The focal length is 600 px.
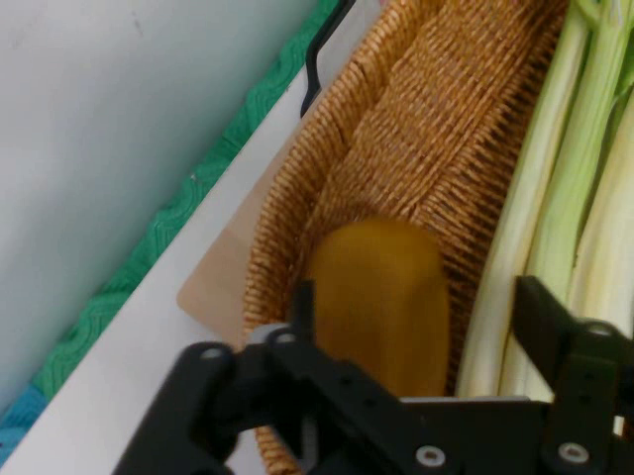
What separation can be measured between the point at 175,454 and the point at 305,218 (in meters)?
0.14

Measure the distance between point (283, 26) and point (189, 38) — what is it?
115mm

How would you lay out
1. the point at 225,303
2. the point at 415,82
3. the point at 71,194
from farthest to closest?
the point at 71,194, the point at 225,303, the point at 415,82

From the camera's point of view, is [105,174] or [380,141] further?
[105,174]

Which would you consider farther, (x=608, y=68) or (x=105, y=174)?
(x=105, y=174)

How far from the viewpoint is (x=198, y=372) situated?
0.13 metres

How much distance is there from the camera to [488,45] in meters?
0.27

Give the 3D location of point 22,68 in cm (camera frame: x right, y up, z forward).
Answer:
(-17.7, 10.1, 36.3)

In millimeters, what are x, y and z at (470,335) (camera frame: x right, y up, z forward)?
(58, -38, 230)

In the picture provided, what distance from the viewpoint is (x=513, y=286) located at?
226mm

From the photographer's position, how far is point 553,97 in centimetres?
24.0

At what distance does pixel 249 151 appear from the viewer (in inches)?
12.46

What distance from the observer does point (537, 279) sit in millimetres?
183

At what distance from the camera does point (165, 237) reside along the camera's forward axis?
0.56 m

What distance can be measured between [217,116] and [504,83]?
1.084ft

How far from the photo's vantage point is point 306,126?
0.22m

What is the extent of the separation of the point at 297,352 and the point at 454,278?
0.15 metres
